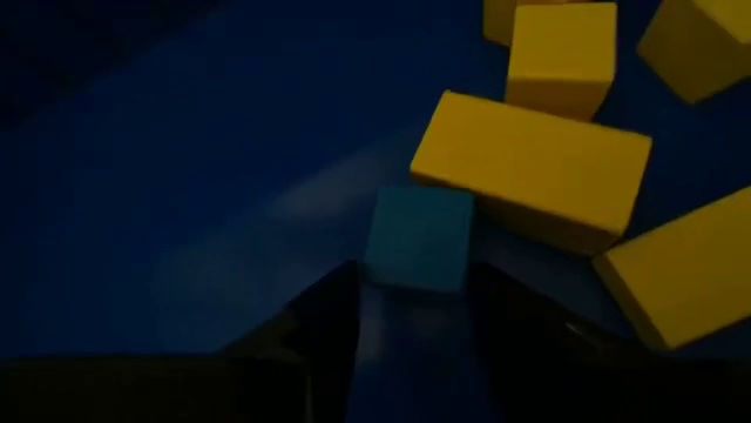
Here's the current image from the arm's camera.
Prompt: Does the long yellow block near (528, 170) appear somewhere other than left of the photo's centre?
Response: Yes

Prompt: If y increases upward from the bottom of the image, is the y of the small blue block near (419, 239) minus the y of the long yellow block near (528, 170) negative or positive?
Response: Negative

